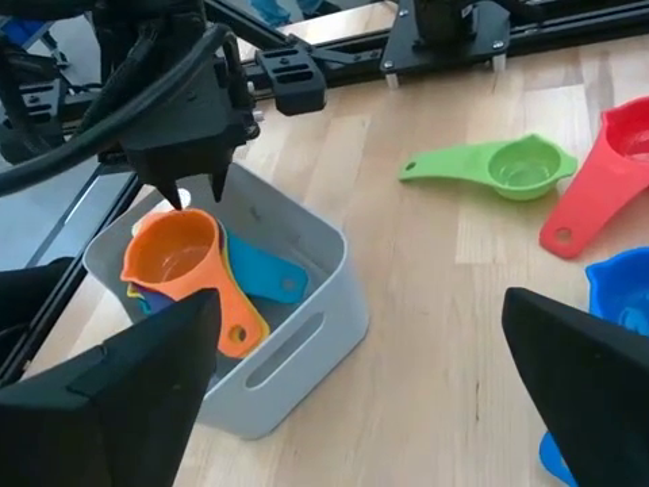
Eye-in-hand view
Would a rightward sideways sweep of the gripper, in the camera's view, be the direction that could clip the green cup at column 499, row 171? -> Yes.
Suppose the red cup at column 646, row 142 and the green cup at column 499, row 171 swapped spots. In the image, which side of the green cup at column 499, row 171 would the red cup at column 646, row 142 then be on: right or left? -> Left.
